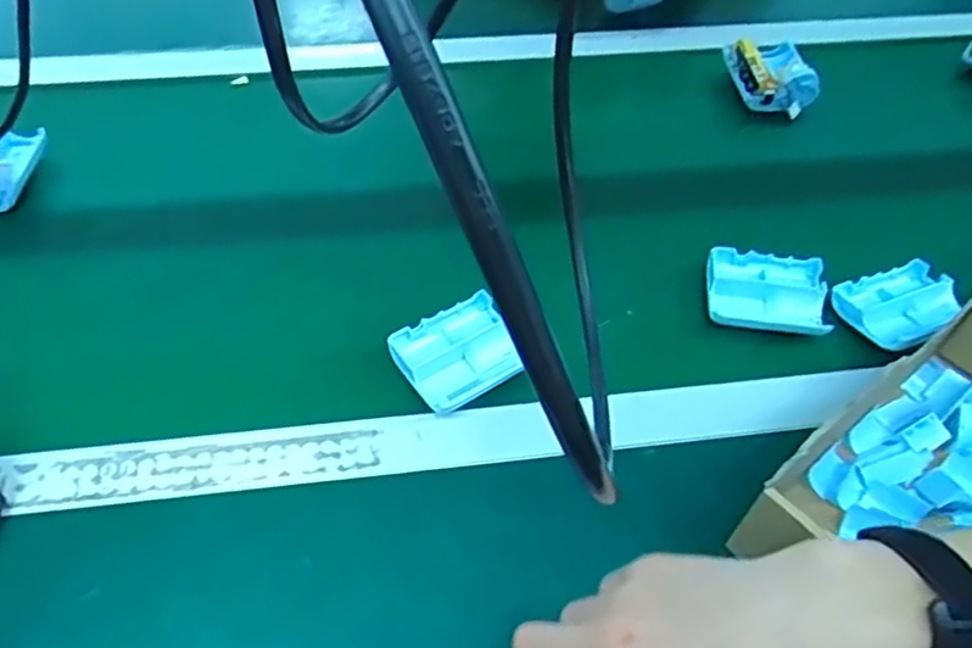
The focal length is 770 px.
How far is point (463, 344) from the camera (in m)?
0.513
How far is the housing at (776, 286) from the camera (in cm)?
56.0
